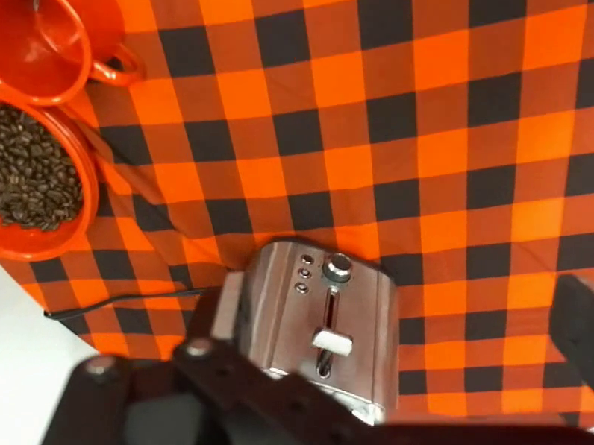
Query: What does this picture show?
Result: A silver toaster sits on a checked tablecloth near a bowl of coffee beans and a mug, with dark gripper parts at the edge of the view.
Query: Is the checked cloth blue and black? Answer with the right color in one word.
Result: Orange
Query: How far are the round knob located at (x=338, y=267) and pixel (x=144, y=218) from each other? [inches] Roughly is fine.
Result: It comes to 8 inches.
Query: how far away is pixel (x=524, y=346) from the red mug located at (x=42, y=37)
[inches] Roughly is fine.
Result: I'd say 21 inches.
Query: Which is farther away in this picture, pixel (x=439, y=43) or the round knob located at (x=338, y=267)?
Result: The round knob located at (x=338, y=267) is farther.
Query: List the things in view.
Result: Toaster, cable, mug, bowl of coffee beans, checked tablecloth, gripper
